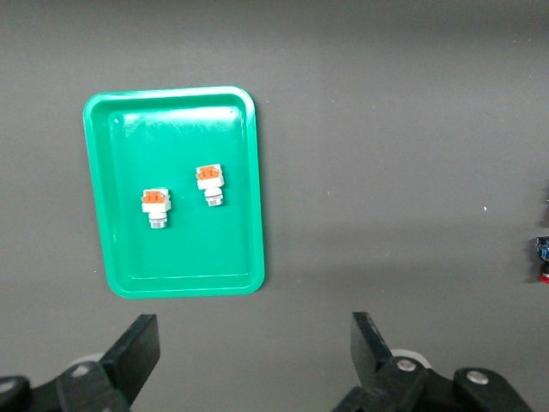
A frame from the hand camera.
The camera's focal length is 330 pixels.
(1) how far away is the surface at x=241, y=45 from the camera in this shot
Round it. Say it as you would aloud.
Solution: Fifty-one centimetres.
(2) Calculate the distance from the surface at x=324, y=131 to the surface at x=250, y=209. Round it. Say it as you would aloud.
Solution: Seventeen centimetres.
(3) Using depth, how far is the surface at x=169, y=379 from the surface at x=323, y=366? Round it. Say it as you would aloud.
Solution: Twenty-nine centimetres.
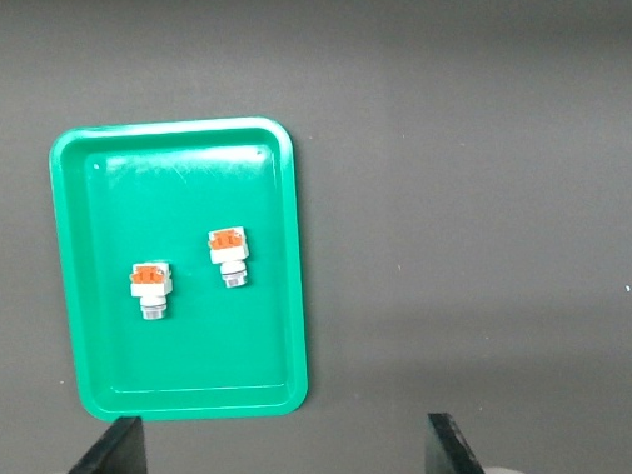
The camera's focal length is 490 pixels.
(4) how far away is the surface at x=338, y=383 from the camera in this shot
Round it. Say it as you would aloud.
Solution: Fifty-seven centimetres.
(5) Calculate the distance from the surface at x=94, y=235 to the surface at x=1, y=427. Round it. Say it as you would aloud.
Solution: Twenty-seven centimetres.
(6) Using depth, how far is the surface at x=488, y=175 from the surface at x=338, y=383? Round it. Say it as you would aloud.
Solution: Twenty-nine centimetres.
